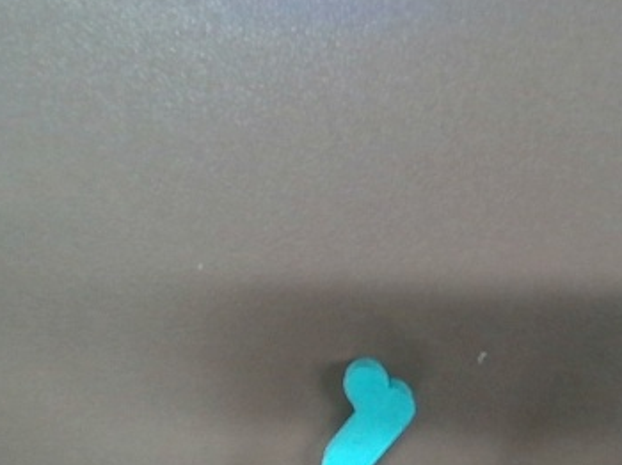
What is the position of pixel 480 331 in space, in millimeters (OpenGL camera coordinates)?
(36, -21, -144)

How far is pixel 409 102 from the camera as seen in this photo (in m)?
0.142

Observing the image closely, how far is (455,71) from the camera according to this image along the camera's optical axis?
0.460 feet

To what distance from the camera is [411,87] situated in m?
0.141

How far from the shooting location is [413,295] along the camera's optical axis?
145 millimetres

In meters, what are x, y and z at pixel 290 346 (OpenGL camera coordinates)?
(-0.004, -0.025, -0.149)

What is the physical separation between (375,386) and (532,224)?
47 millimetres

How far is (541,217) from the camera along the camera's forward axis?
140 mm

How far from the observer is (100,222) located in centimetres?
15.1

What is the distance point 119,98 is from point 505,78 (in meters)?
0.078

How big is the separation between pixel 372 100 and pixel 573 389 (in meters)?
0.076

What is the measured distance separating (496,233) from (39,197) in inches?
3.73

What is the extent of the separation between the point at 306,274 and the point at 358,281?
0.43 inches

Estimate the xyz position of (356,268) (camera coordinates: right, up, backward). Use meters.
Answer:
(0.010, -0.008, -0.146)

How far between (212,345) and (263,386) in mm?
14

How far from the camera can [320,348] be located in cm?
14.8

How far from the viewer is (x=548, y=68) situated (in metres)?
0.138

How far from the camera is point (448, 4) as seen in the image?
139 millimetres
